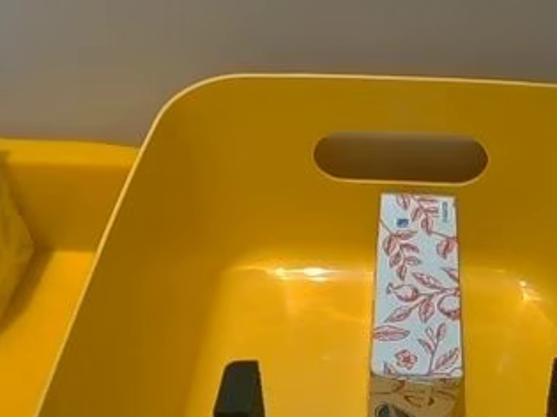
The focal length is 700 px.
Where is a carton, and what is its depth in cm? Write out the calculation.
Pixel: (416, 320)
Endpoints: (373, 319), (463, 323)
Apparent span = √((463 - 373)² + (323 - 319)²) = 90 px
Actual span ≈ 3.6 cm
Depth = focal length × actual span / apparent span = 700 × 3.6 / 90 = 28.0 cm
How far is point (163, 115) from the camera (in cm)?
28.4
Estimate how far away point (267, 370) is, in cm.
33.8
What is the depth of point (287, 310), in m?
0.361
